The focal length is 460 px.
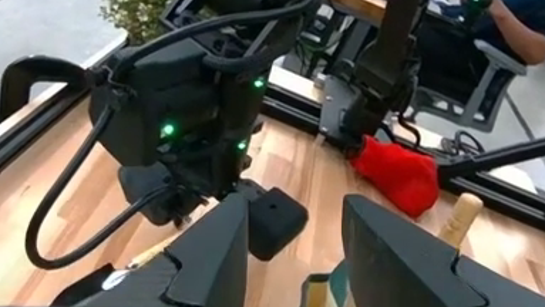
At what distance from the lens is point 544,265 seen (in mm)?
678

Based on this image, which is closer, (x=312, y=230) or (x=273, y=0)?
(x=273, y=0)

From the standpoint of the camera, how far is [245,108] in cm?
33.3

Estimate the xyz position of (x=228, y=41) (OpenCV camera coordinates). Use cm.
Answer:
(-2.9, -7.2, 29.5)

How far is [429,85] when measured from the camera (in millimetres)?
2195

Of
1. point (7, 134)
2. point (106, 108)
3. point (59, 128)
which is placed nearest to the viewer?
point (106, 108)

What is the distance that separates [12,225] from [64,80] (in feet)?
0.707

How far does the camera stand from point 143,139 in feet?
0.910

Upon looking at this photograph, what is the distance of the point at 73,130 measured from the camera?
0.528 meters

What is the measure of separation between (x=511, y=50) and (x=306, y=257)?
6.058 feet

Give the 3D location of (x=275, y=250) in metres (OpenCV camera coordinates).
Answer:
(0.002, 0.077, 0.369)

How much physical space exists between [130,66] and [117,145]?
0.186 feet

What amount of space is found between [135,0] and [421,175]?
0.433 meters

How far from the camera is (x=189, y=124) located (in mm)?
297

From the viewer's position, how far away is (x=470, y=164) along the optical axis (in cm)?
71.2

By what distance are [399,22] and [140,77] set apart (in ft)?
1.315

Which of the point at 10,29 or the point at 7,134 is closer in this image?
the point at 7,134

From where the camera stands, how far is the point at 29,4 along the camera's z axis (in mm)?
2472

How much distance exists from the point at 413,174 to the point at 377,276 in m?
0.580

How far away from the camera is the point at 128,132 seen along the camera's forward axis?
28.2 cm

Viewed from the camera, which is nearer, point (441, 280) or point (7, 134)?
point (441, 280)

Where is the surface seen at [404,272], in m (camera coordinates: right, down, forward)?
(0.020, 0.018, 0.072)

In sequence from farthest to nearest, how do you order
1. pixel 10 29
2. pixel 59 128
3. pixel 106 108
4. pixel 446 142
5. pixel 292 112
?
pixel 10 29, pixel 446 142, pixel 292 112, pixel 59 128, pixel 106 108
